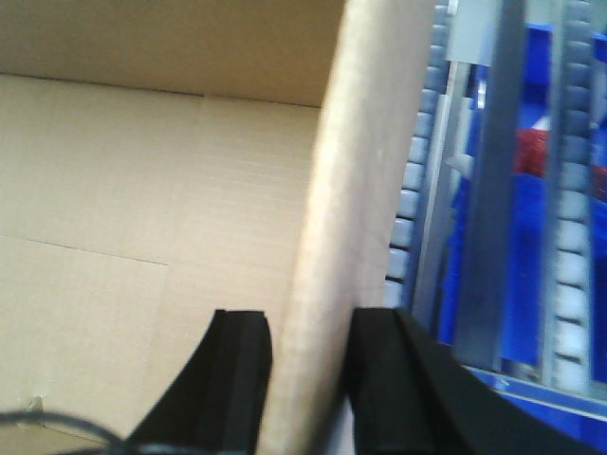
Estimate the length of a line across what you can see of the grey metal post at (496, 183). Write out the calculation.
Real size ≈ 3.6 cm
Edges: (471, 182), (512, 185)
Size in the image = sqrt((512 - 471)^2 + (185 - 182)^2) = 41 px
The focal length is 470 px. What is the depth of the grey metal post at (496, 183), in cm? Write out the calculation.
Depth = focal length * real size / size in the image = 470 * 3.6 / 41 = 41.3 cm
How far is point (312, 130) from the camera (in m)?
0.332
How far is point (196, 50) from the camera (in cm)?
28.0
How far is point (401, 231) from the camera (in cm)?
45.8
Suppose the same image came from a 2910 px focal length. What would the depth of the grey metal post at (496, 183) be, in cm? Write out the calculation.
Depth = focal length * real size / size in the image = 2910 * 3.6 / 41 = 255.5 cm
